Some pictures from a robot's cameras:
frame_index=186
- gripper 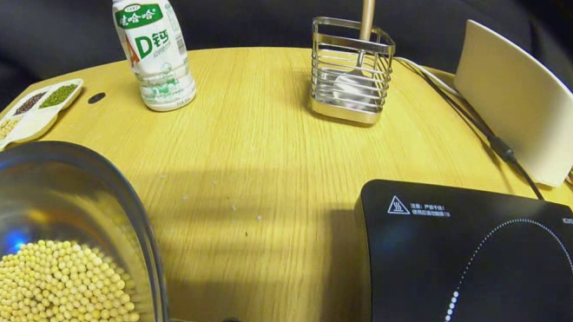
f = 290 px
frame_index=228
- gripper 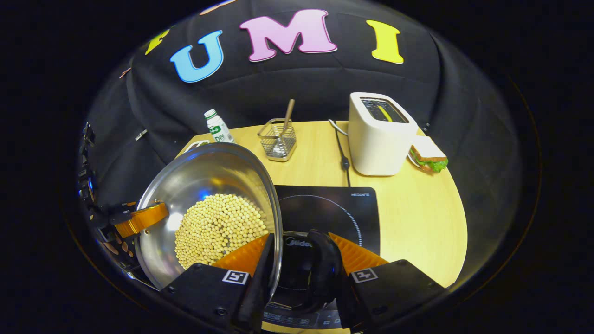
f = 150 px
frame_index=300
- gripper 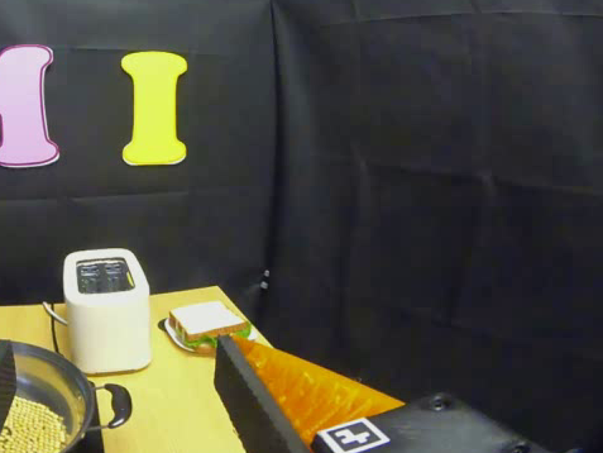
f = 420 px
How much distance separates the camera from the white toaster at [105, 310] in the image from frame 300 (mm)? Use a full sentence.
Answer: The range from the camera to the white toaster at [105, 310] in the image from frame 300 is 503 mm.
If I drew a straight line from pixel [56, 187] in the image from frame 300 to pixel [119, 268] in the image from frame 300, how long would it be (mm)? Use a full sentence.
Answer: The real-world distance between pixel [56, 187] in the image from frame 300 and pixel [119, 268] in the image from frame 300 is approximately 368 mm.
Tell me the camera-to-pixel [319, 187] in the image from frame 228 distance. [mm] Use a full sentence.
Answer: The distance between the lens and pixel [319, 187] in the image from frame 228 is 297 mm.
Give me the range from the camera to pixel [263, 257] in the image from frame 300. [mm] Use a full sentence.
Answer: Pixel [263, 257] in the image from frame 300 has a depth from the camera of 1222 mm.
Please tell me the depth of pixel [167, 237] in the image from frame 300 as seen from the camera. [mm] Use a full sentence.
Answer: Seen from the camera, pixel [167, 237] in the image from frame 300 lies at a depth of 1012 mm.
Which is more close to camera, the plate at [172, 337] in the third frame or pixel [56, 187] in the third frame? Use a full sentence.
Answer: Looking at the plate at [172, 337] in the third frame and pixel [56, 187] in the third frame, what sits nearer the lens is the plate at [172, 337] in the third frame.
